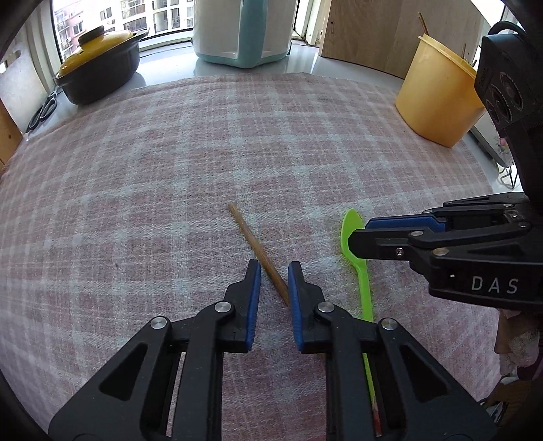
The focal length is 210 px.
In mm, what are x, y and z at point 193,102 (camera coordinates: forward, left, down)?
(200, 89, -126)

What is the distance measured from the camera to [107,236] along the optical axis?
0.399ft

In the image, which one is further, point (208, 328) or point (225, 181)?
point (225, 181)

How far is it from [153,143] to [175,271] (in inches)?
4.80

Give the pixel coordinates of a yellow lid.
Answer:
(105, 44)

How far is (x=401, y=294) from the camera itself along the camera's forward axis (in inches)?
5.09

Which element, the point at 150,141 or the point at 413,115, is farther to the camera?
the point at 413,115

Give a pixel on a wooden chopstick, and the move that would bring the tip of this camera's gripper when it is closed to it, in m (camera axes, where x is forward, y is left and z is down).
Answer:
(253,242), offset (0.005, 0.012, -0.017)

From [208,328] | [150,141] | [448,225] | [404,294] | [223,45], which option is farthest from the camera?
[223,45]

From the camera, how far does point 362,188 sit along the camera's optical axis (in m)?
0.17

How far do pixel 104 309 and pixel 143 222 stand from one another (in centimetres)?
7.3

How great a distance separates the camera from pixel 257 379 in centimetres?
9.6

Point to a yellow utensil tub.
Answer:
[437, 98]

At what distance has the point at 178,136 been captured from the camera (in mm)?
173

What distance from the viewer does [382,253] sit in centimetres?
10.2

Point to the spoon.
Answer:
(356,261)

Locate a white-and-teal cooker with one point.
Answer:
[244,30]

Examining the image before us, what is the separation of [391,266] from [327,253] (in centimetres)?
5.6

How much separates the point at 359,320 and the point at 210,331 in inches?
2.28

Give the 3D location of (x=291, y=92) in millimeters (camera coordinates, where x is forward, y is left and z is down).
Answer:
(228, -23, -151)

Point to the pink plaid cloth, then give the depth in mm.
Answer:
(203, 152), 167 mm

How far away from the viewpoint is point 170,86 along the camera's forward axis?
217mm

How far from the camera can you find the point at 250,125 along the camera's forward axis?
18.9 cm
